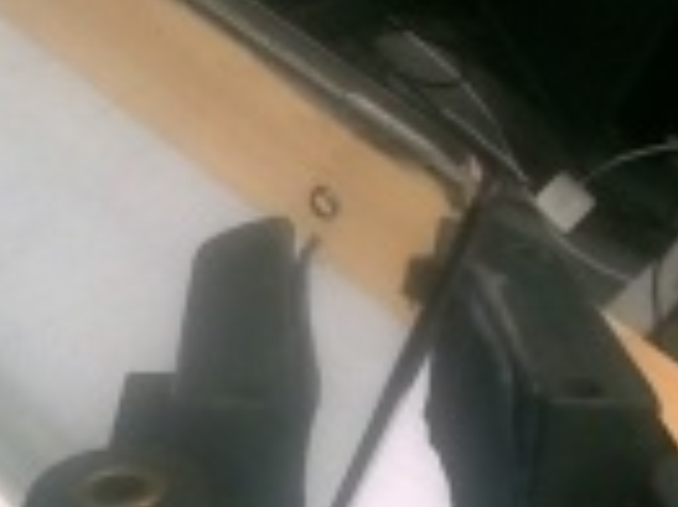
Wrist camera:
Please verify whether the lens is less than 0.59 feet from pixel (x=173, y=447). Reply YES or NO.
YES
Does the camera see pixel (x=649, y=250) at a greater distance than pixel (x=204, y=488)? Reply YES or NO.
YES
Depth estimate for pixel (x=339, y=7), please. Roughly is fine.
Looks like 6 feet.
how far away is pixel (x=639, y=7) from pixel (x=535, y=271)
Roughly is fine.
approx 5 feet
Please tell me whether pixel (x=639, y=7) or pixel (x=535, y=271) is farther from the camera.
Pixel (x=639, y=7).
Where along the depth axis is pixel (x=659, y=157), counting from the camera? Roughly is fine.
Approximately 5 feet.
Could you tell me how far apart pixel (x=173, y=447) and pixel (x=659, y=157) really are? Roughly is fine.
It comes to 5 feet.
